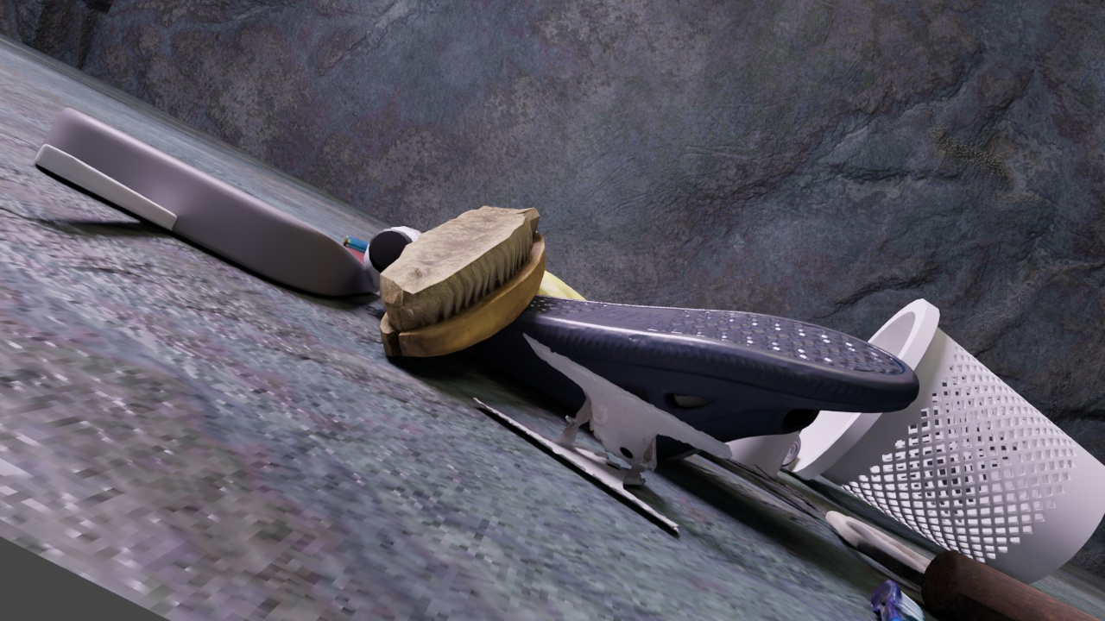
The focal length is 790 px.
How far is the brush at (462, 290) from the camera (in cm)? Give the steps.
Edges: (379, 324), (544, 241)
Actual size across the line of sight: about 9.6 cm
Apparent size = sqrt((544 - 379)^2 + (324 - 241)^2) = 185 px
Depth = focal length * actual size / apparent size = 790 * 9.6 / 185 = 41.0 cm
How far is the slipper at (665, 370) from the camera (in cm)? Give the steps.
Edges: (467, 352), (918, 387)
Actual size across the line of sight: about 24.6 cm
Apparent size = sqrt((918 - 467)^2 + (387 - 352)^2) = 452 px
Depth = focal length * actual size / apparent size = 790 * 24.6 / 452 = 43.0 cm
